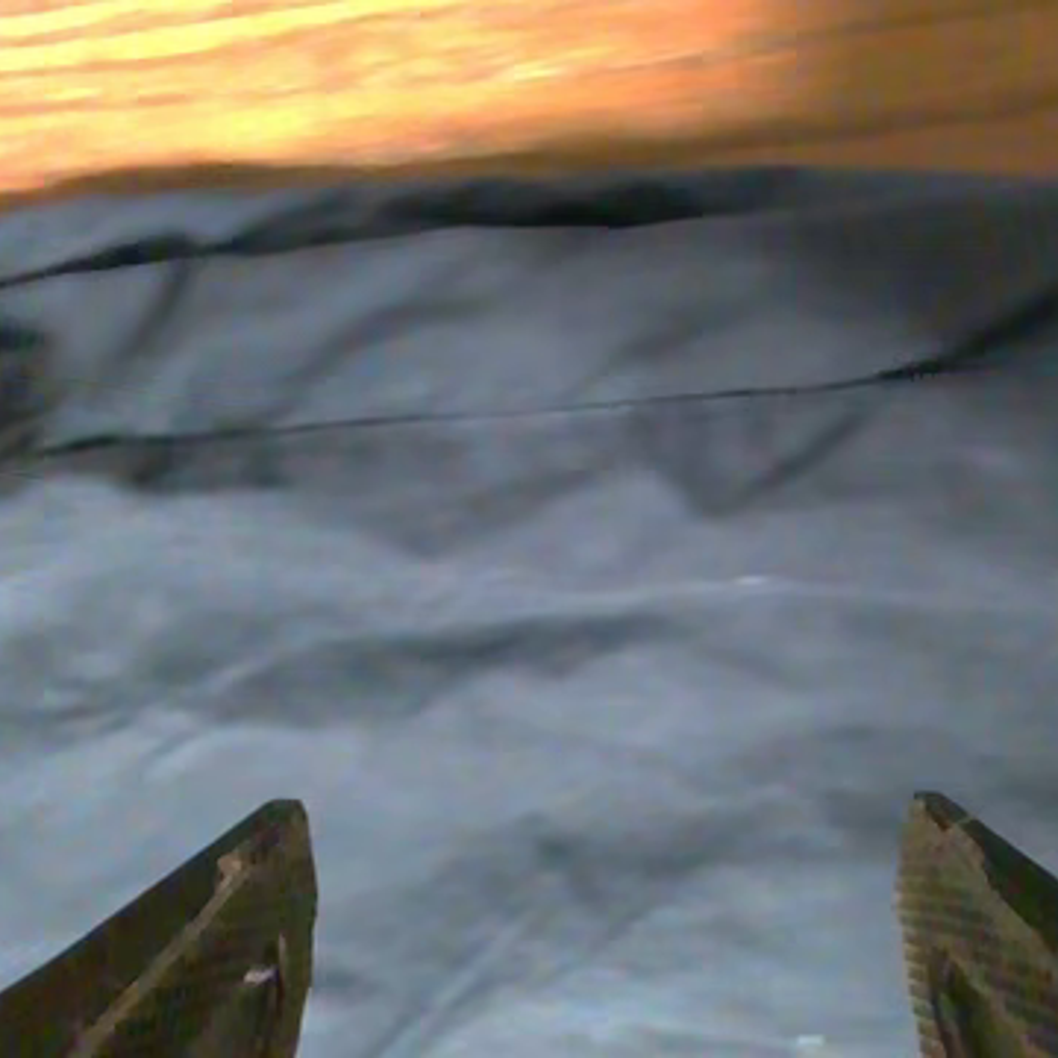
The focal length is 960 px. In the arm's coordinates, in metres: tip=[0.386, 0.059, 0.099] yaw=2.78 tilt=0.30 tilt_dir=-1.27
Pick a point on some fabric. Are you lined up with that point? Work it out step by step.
Fabric: pixel (639, 559)
Going straight down, the gripper lands at: (700, 589)
Gap right in the image ≈ -0.013 m
Gap up in the image ≈ 0.006 m
Image right, in the arm's axes = (cos(yaw), sin(yaw)) = (cos(2.78), sin(2.78)) = (-0.935, 0.354)
Image up, in the arm's axes = (-sin(yaw), cos(yaw)) = (-0.354, -0.935)
Move = gap right · image right + gap up · image up = -0.013 · (-0.935, 0.354) + 0.006 · (-0.354, -0.935) = (0.010, -0.010) m
New position = tip + move = (0.386, 0.059) + (0.010, -0.010) = (0.396, 0.049) m
Length of the move = √(0.010² + (-0.010)²) = 0.014 m
Lined up (within 0.02 m)? 0.014 < 0.02, so yes
